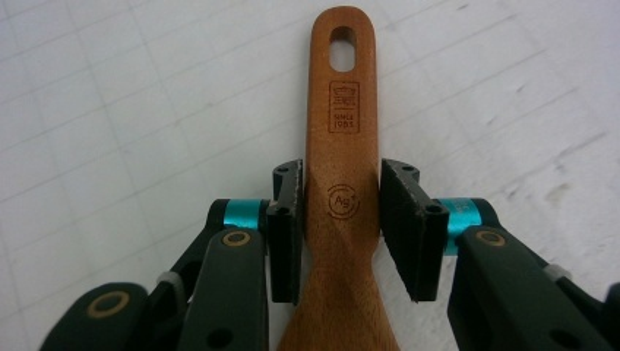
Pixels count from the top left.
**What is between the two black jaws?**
a brown wooden handle

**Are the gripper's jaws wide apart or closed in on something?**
closed in on something

**Is the wooden spatula at pixel x=344, y=182 in excess of 7 cm from the lens?**
yep

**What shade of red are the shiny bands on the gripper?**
teal

**Give the depth of the spot at x=297, y=326 relative to the camera.**
8.1 cm

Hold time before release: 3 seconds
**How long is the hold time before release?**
3 seconds

**What depth would a depth sensor at the camera report for the spot at x=167, y=182?**
11.6 cm

**Does the spot at x=383, y=202 lie beyond 20 cm of the camera?**
nope

